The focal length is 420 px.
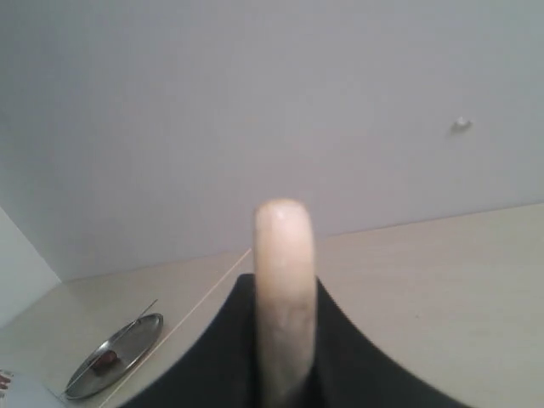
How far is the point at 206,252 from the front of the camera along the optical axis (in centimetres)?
104.4

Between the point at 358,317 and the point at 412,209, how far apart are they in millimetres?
199

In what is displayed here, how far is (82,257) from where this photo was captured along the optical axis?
5.180 ft

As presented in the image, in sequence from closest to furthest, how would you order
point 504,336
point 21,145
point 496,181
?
point 504,336, point 496,181, point 21,145

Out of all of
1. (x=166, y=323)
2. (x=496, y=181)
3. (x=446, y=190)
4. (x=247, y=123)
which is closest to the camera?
(x=496, y=181)

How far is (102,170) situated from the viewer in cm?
113.0

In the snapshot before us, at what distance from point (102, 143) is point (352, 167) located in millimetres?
685

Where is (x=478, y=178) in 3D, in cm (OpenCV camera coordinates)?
(26.5, -1.2, 53.9)

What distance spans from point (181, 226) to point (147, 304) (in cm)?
19.9

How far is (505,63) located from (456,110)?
7.5 cm

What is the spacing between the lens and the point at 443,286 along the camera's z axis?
0.471 metres

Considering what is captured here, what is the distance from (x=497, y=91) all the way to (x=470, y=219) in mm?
174

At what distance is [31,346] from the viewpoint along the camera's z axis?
1.194 m

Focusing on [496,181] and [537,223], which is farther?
[496,181]

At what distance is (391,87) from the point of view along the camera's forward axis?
21.24 inches

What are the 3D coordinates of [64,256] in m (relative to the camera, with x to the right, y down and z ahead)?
(-0.827, 0.277, 1.697)

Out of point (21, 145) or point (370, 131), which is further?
point (21, 145)

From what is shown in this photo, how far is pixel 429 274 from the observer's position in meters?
0.502

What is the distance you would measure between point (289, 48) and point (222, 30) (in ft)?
0.400

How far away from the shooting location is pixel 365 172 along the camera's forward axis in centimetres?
63.4

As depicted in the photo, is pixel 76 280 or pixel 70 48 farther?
pixel 76 280

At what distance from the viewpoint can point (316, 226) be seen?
762 mm

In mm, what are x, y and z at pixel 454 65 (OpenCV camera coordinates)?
(210, -139, 483)
